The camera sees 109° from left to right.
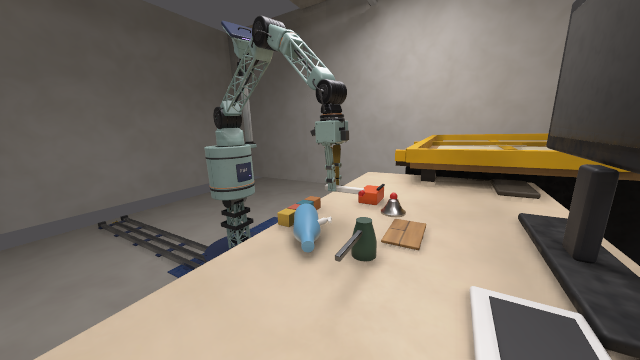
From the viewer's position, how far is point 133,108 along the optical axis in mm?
3738

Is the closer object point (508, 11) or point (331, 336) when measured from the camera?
point (331, 336)

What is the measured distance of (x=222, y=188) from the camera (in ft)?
4.819

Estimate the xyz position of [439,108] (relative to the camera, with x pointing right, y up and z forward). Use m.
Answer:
(1.757, 1.052, 3.389)

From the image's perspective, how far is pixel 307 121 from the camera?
14.925 ft

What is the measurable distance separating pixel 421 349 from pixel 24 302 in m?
2.571

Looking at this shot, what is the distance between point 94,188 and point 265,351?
4.443 m

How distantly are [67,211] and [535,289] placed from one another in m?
4.787

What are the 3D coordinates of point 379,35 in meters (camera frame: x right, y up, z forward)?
(0.925, 2.247, 3.584)

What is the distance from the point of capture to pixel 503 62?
2.936 meters

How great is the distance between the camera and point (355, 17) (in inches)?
145.79

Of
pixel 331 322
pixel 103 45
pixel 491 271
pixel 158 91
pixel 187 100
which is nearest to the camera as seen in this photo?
pixel 331 322

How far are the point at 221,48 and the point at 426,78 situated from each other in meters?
4.269

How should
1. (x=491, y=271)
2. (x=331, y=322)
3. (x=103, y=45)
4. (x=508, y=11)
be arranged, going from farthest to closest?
(x=103, y=45)
(x=508, y=11)
(x=491, y=271)
(x=331, y=322)

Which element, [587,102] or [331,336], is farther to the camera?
[587,102]

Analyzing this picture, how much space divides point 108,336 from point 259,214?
8.838ft

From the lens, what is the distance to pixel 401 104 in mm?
3634

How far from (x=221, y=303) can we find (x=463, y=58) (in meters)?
3.908

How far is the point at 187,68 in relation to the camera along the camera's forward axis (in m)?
4.422

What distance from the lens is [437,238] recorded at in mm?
731

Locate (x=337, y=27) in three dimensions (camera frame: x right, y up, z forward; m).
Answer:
(0.294, 2.566, 3.878)

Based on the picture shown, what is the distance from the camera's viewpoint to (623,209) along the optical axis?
129.1 centimetres

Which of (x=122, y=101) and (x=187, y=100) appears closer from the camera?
(x=122, y=101)
